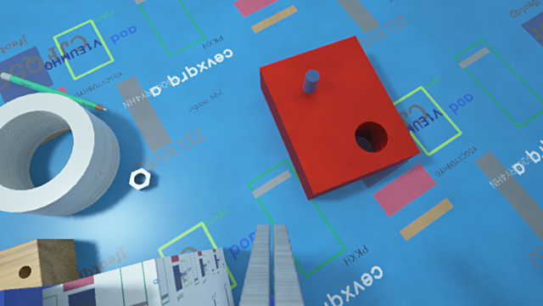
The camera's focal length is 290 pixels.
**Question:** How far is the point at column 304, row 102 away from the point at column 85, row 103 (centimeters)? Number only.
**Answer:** 24.1

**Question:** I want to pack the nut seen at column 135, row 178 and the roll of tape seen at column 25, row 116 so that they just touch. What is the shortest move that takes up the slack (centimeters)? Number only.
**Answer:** 2.1

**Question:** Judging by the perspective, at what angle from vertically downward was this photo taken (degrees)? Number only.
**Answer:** 17

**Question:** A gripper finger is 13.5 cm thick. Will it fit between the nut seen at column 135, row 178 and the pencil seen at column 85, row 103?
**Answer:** no

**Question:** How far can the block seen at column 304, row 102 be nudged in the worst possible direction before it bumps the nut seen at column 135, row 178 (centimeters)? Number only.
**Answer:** 14.1

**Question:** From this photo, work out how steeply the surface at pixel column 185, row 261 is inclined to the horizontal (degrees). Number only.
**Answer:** 90

